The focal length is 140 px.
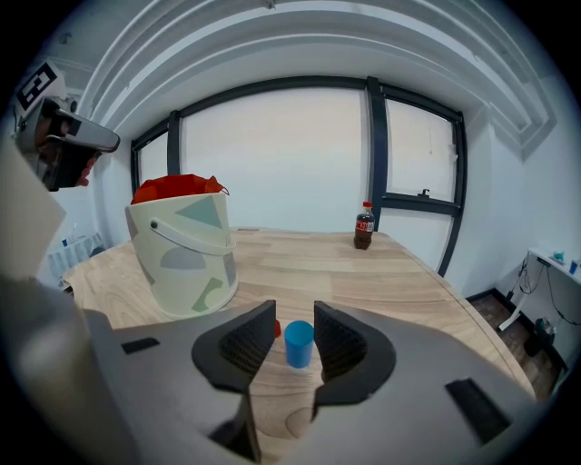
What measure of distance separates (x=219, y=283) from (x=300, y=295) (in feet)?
0.495

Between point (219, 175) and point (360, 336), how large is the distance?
126.2 centimetres

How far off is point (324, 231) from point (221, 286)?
90.7 centimetres

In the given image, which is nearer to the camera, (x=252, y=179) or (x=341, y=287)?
(x=341, y=287)

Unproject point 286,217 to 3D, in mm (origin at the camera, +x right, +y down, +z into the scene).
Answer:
(-44, -127, 1041)

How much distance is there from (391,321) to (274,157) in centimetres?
106.1

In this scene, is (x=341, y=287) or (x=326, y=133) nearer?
(x=341, y=287)

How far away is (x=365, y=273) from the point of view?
311mm

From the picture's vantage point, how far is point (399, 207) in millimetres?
836

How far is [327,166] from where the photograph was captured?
888mm

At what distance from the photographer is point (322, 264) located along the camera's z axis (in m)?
0.363

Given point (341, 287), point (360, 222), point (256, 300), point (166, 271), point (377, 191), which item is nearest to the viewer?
point (166, 271)

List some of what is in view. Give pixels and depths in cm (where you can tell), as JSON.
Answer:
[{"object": "bucket", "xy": [186, 259], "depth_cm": 15.9}, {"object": "blue cylinder", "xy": [299, 344], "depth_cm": 10.4}, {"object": "red block", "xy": [277, 329]}]

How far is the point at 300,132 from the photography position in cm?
83.5

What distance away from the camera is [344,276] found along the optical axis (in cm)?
30.5

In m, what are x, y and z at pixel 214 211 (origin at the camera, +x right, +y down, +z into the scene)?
(-0.117, -0.035, 0.190)

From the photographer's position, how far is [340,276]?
30.8cm

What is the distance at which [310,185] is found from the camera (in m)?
0.943
